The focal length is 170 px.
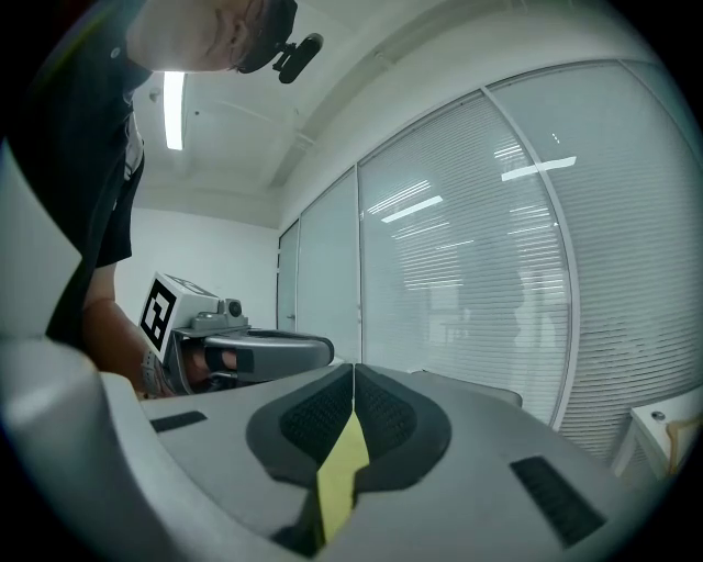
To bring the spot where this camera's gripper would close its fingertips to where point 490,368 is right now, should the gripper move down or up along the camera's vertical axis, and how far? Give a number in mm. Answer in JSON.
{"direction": "down", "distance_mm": 317}

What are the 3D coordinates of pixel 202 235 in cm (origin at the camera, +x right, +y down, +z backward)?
(-227.1, -70.1, -194.6)

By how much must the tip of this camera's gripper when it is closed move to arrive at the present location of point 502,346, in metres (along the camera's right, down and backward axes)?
(0.618, 0.212, -0.413)

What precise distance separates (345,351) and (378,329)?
0.380 m

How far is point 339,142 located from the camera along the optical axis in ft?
4.953

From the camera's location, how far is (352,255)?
4.098ft

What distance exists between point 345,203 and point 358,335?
3.547ft

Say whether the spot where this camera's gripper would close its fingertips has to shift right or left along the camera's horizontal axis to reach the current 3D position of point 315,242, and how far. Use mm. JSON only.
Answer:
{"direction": "left", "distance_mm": 388}

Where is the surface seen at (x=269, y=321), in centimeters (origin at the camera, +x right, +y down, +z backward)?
(-138.1, 64.8, -253.4)

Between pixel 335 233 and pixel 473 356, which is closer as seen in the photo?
pixel 473 356

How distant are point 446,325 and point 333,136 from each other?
228.2 centimetres

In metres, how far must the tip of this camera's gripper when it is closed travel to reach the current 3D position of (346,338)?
1.188

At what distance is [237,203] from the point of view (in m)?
2.345

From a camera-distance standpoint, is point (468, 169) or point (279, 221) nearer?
point (468, 169)

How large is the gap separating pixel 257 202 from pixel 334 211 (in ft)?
6.780

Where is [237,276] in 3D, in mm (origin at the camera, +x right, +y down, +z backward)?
(-1798, -90, -2281)

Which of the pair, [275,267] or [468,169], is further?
[275,267]

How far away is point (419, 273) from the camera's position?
84.7 cm

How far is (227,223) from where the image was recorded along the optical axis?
2.224 metres

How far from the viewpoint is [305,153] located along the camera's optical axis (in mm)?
2235

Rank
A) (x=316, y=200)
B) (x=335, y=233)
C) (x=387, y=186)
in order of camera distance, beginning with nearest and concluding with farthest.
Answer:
(x=387, y=186) < (x=335, y=233) < (x=316, y=200)

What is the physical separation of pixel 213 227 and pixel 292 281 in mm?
1611

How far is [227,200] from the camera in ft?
7.308

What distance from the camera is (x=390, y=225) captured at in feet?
3.297

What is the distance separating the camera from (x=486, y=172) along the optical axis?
0.574m

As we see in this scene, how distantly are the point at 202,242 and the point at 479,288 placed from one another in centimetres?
316.0

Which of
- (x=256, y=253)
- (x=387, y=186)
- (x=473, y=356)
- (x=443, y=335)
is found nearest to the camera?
(x=473, y=356)
